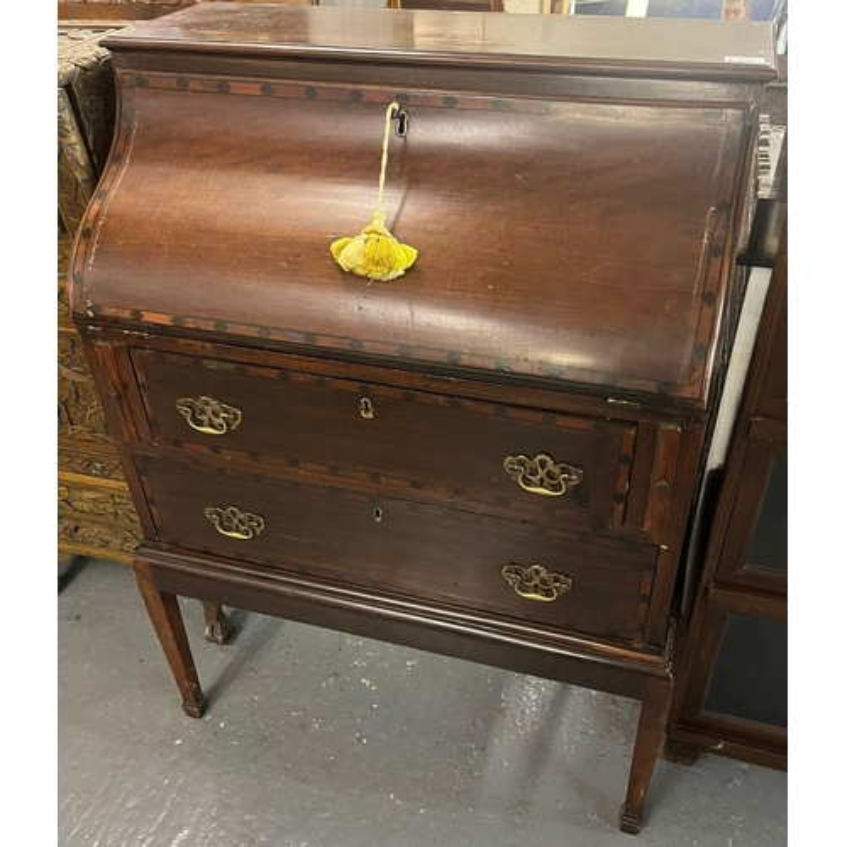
Tip to tip, the yellow tassel at pixel column 376, row 238 measures about 0.22 meters.
The true length of the drawer at pixel column 405, row 548, not its pixel size, is 0.71 meters.
Lengthwise, the chest of drawers base at pixel column 404, row 631 comes in at around 0.78 meters.
Edge to edge, the bureau leg at pixel column 171, row 639 spans 0.04 meters.
The span of the yellow tassel at pixel column 376, row 238 from edge to edge is 0.10 meters.
